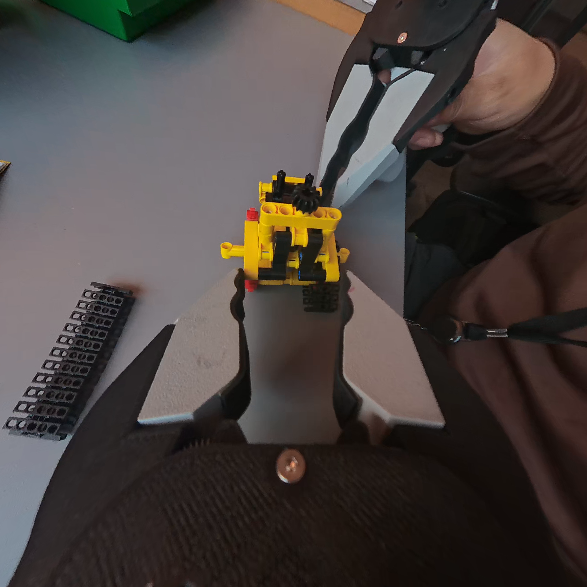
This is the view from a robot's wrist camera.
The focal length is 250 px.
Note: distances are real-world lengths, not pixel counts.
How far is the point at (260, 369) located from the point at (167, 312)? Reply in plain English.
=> Looks like 6.8 cm.
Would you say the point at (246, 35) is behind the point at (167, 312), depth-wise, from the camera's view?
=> Yep.
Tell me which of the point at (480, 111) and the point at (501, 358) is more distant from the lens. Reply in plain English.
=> The point at (501, 358), by depth.
